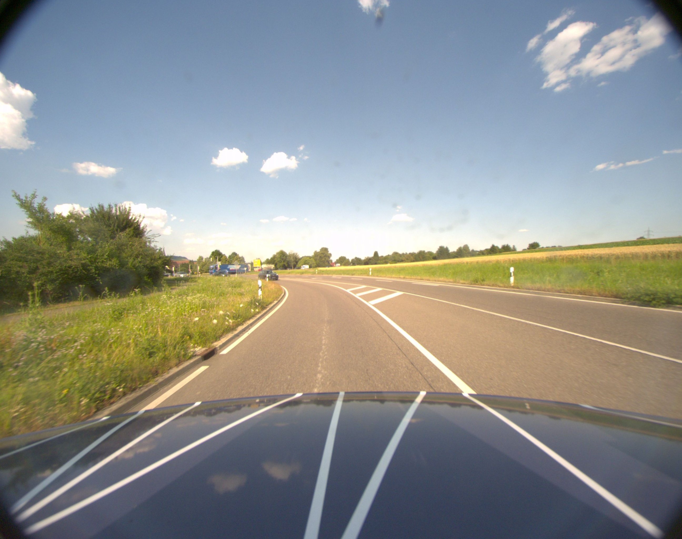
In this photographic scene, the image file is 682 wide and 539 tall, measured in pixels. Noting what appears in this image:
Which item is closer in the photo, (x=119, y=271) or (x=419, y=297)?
(x=419, y=297)

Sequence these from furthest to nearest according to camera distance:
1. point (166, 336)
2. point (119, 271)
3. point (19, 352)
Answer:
point (119, 271) → point (166, 336) → point (19, 352)

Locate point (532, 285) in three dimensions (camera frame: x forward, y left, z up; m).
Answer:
(12.72, -10.10, -0.73)

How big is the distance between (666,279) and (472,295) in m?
6.62

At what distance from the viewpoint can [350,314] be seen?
851 cm

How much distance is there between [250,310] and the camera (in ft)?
27.5

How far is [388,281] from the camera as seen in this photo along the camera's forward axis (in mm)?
22834

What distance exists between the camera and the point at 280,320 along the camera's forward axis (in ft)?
26.6

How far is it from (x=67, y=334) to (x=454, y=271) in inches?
886

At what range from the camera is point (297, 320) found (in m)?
7.95

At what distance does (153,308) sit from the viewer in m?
8.34

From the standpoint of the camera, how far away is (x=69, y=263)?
10841mm

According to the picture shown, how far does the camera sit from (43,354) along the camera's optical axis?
11.5 feet

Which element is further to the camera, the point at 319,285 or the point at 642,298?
the point at 319,285

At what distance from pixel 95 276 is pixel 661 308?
73.5ft

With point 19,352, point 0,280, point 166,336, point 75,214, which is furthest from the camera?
point 75,214

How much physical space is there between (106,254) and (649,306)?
22.7 m

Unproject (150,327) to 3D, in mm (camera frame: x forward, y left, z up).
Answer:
(6006, 4821, -1377)

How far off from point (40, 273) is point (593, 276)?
24.8 m

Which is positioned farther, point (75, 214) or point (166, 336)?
point (75, 214)

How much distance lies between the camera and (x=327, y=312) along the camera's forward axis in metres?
9.16

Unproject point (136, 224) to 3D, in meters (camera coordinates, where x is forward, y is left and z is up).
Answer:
(27.37, 23.49, 5.45)

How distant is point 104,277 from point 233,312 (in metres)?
10.8
